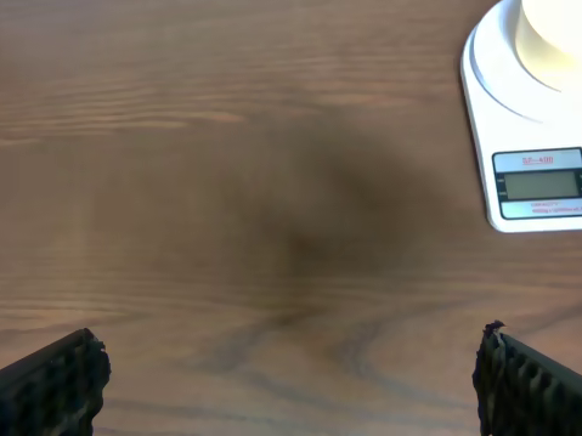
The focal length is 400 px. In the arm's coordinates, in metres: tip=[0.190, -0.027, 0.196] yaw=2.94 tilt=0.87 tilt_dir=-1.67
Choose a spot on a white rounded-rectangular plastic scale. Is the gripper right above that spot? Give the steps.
White rounded-rectangular plastic scale: at (543, 132)
Spot straight below the gripper: (324, 378)
Offset right in the image ≈ 0.179 m
Offset up in the image ≈ 0.181 m
Image right, in the arm's axes = (cos(yaw), sin(yaw)) = (cos(2.94), sin(2.94)) = (-0.980, 0.200)
Image up, in the arm's axes = (-sin(yaw), cos(yaw)) = (-0.200, -0.980)
Move = offset right × image right + offset up × image up = 0.179 × (-0.980, 0.200) + 0.181 × (-0.200, -0.980) = (-0.212, -0.142) m
Target = tip + move = (0.190, -0.027) + (-0.212, -0.142) = (-0.022, -0.169) m
Length of the move = √((-0.212)² + (-0.142)²) = 0.255 m
Lined up (within 0.02 m)? 0.255 ≥ 0.02, so no
